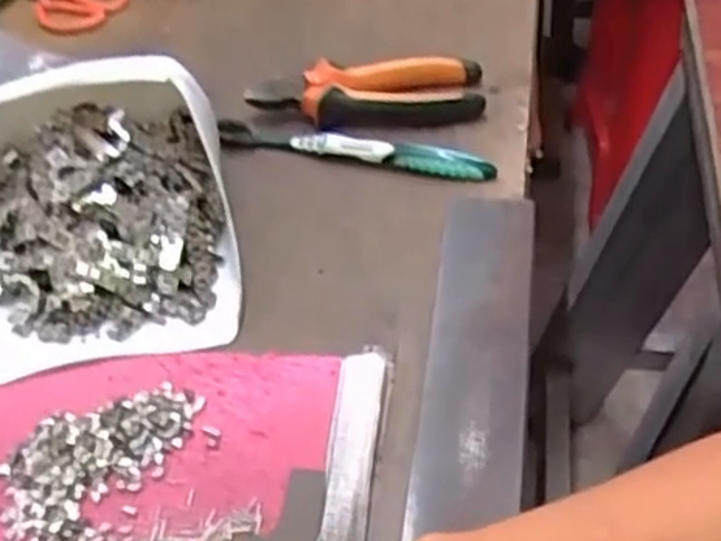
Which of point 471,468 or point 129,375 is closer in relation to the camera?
point 471,468

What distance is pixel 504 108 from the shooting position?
0.608m

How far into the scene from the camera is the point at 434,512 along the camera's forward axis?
1.348 ft

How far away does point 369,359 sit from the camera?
465 mm

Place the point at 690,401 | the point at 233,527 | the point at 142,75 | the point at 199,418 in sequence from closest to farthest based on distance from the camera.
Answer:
1. the point at 233,527
2. the point at 199,418
3. the point at 142,75
4. the point at 690,401

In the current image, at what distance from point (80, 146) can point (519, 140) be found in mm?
262

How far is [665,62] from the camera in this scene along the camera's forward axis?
53.19 inches

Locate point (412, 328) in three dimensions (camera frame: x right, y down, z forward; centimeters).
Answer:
(2.7, 3.1, 49.6)

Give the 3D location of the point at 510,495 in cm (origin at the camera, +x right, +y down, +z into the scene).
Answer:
(6.6, 9.9, 41.6)

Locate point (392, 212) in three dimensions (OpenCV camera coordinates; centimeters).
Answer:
(1.9, -3.5, 56.5)

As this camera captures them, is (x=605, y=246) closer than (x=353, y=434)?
No

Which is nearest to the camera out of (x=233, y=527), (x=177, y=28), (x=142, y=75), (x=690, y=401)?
(x=233, y=527)

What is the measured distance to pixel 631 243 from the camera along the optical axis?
0.941 meters

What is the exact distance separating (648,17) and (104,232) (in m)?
1.139

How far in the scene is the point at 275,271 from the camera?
0.529 m

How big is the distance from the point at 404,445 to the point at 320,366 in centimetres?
5.7

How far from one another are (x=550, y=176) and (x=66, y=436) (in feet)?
4.054

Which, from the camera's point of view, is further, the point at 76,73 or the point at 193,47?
the point at 193,47

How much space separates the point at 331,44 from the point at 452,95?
146 mm

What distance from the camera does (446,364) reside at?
46.5 cm

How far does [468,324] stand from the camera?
1.579 ft

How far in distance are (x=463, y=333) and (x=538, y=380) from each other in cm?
66.8

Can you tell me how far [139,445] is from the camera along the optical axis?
0.441 metres
